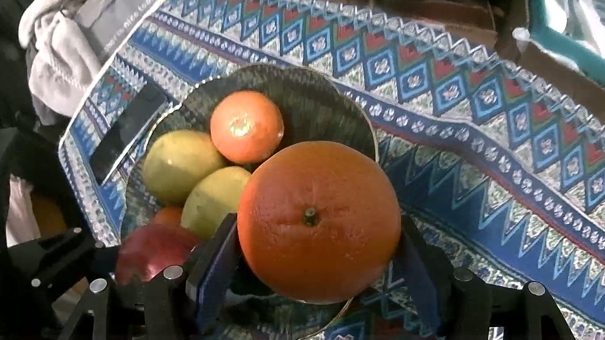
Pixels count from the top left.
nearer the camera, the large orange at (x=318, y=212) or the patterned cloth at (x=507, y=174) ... The large orange.
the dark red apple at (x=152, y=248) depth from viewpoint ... 121 mm.
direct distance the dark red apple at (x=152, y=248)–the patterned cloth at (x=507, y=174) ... 236 mm.
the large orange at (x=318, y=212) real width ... 61 mm.
